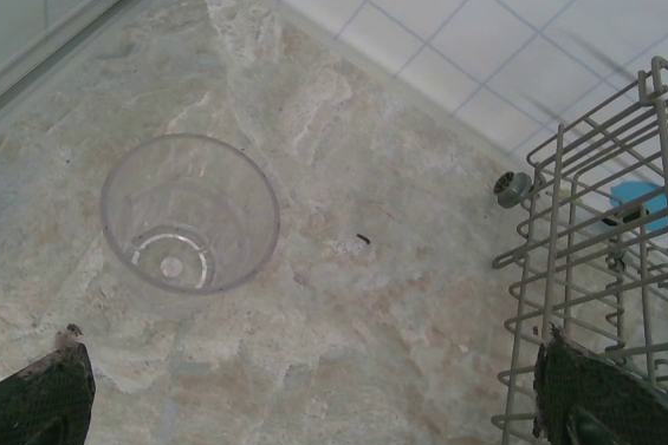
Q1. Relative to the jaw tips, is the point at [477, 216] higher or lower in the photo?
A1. Higher.

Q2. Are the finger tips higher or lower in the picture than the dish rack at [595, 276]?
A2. Lower.

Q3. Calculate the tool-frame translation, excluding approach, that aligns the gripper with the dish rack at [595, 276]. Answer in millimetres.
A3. Right: 272 millimetres and down: 189 millimetres.

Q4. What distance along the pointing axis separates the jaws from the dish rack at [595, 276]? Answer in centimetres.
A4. 29 centimetres.

